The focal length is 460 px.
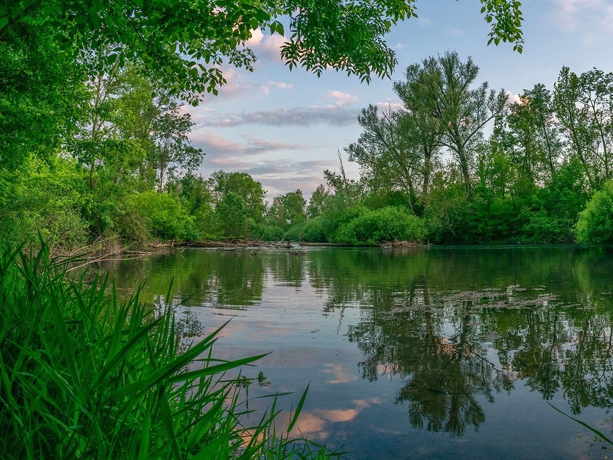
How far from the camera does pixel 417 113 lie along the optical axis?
4382cm

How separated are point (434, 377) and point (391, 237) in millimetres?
37388

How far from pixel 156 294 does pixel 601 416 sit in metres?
9.06

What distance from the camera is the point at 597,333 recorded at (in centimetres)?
667

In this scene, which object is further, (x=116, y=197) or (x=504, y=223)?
(x=504, y=223)

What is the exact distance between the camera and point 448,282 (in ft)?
43.8

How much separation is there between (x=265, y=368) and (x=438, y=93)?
42.1 meters

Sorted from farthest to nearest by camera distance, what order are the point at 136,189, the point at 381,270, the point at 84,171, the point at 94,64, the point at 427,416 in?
1. the point at 136,189
2. the point at 84,171
3. the point at 381,270
4. the point at 94,64
5. the point at 427,416

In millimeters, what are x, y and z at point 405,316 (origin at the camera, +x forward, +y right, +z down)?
(8319, 1781, 1564)

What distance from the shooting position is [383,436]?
3704 millimetres

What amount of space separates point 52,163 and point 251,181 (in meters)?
59.2

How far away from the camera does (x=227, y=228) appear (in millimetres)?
49094

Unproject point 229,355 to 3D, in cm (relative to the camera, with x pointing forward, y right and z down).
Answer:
(579, -96, 157)

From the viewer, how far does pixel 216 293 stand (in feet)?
38.0

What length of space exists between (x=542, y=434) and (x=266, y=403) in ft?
7.76

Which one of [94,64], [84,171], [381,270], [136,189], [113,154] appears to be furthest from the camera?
[136,189]

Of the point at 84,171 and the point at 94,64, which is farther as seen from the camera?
the point at 84,171

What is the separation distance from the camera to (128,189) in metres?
27.4

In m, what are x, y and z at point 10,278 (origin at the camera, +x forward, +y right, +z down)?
(3.48, -2.24, 0.37)

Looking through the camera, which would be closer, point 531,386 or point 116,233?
point 531,386

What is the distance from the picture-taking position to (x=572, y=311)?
27.7 ft

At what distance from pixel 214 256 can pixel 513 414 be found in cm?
2483

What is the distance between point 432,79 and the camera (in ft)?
139
